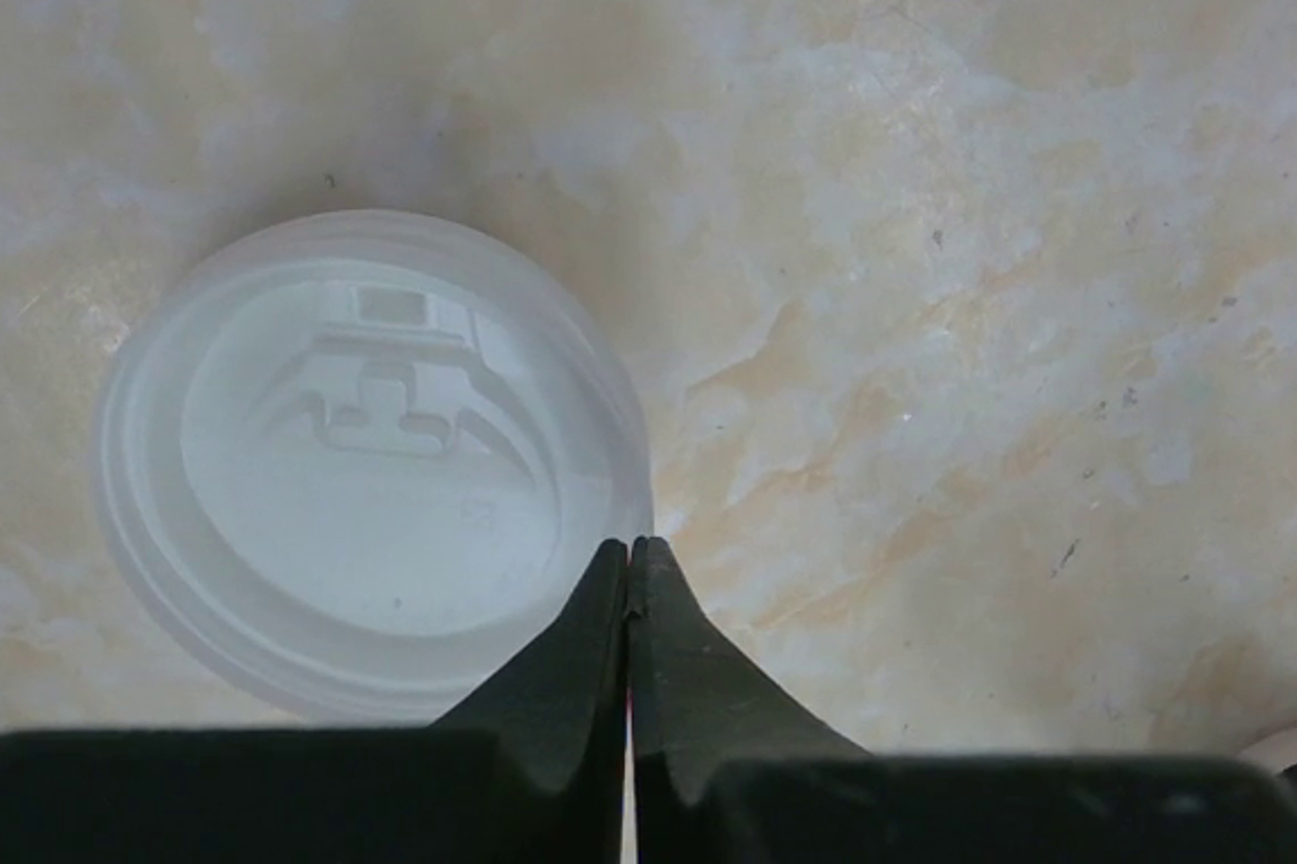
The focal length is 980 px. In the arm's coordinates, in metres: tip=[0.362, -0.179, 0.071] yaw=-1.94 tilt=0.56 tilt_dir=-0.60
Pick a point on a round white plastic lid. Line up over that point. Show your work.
Round white plastic lid: at (362, 447)
Spot straight below the gripper: (604, 477)
Error right in the picture ~ -0.045 m
Error up in the picture ~ 0.005 m
Picture right, in the arm's axes = (cos(yaw), sin(yaw)) = (cos(-1.94), sin(-1.94)) = (-0.361, -0.933)
Picture up, in the arm's axes = (-sin(yaw), cos(yaw)) = (0.933, -0.361)
Move = error right * picture right + error up * picture up = -0.045 * (-0.361, -0.933) + 0.005 * (0.933, -0.361) = (0.021, 0.040) m
Goal = tip + move = (0.362, -0.179) + (0.021, 0.040) = (0.383, -0.139) m
Distance to move = sqrt(0.021**2 + 0.040**2) = 0.045 m
Lined up already (within 0.02 m)? 0.045 >= 0.02, so no
